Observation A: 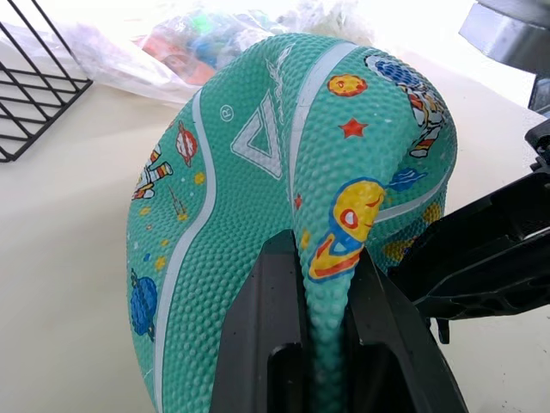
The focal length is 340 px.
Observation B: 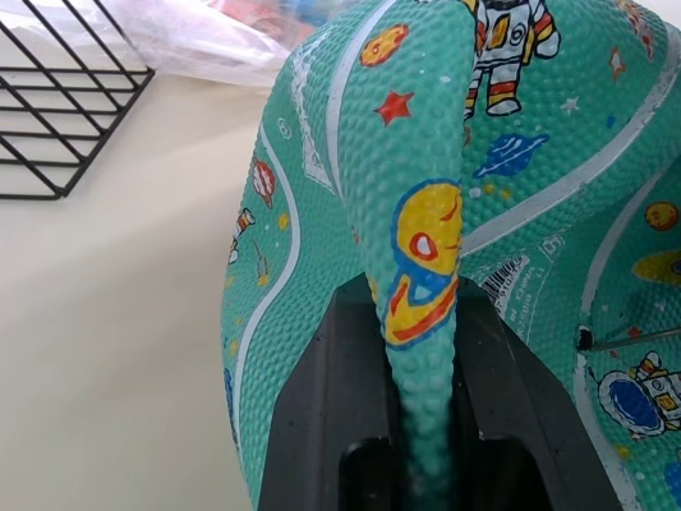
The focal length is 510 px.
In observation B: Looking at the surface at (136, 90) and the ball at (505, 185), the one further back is the surface at (136, 90).
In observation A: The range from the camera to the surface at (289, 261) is 0.07m.
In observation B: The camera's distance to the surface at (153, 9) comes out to 0.40m.
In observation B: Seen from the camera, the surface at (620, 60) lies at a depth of 0.10m.
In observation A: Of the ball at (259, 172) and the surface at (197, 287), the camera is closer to the surface at (197, 287).
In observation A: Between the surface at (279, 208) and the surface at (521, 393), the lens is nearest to the surface at (279, 208).
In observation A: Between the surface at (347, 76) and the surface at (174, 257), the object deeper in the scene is the surface at (174, 257).
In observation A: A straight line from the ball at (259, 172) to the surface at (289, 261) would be 0.06m long.
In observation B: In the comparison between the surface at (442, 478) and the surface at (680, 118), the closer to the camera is the surface at (442, 478).
